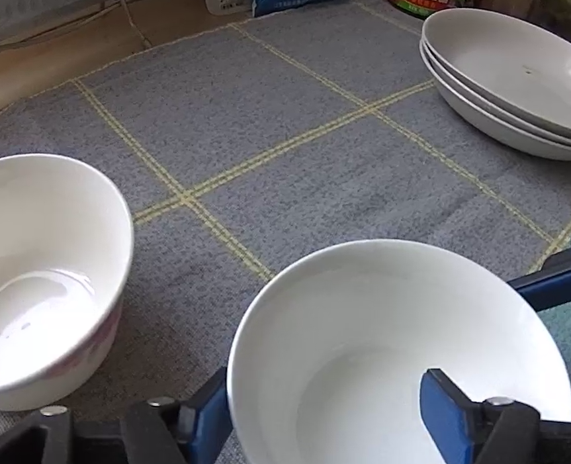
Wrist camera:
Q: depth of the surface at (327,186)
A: ~27.6 cm.
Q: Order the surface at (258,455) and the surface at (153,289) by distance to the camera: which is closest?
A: The surface at (258,455).
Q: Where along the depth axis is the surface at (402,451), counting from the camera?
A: ~15.2 cm.
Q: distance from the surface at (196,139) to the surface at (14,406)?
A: ~19.3 cm.
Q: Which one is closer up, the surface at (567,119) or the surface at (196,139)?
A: The surface at (196,139).
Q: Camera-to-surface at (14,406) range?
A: ~14.7 cm.
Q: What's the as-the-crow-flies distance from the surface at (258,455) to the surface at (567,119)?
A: ~36.5 cm.
